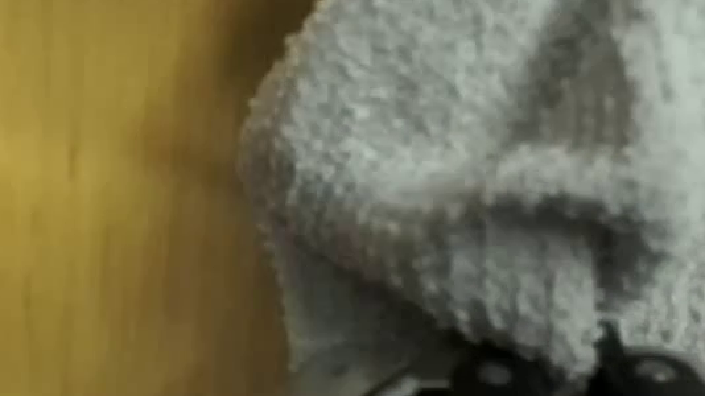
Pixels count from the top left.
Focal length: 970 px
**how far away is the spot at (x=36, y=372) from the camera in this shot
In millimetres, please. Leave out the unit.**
210

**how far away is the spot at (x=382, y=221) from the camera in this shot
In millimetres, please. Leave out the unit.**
135

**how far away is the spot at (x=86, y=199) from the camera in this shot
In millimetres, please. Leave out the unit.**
199

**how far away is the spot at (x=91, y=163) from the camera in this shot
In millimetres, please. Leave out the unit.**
197

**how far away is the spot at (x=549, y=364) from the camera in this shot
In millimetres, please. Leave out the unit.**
130

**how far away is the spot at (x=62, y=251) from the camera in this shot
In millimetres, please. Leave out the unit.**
202

